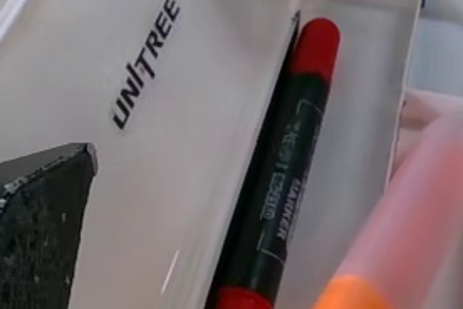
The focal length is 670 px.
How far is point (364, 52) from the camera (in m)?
0.270
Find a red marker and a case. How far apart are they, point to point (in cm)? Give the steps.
Red marker: at (274, 199), depth ≈ 20.9 cm
Case: at (140, 39), depth ≈ 20.5 cm
Gap in the image plane ≈ 6.5 cm
Depth gap = 20.9 − 20.5 = 0.4 cm
Straight-line distance = √(gap in the image plane² + depth gap²) = √(6.5² + 0.4²) = 6.5 cm
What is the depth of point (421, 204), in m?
0.204
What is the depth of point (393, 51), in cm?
27.0
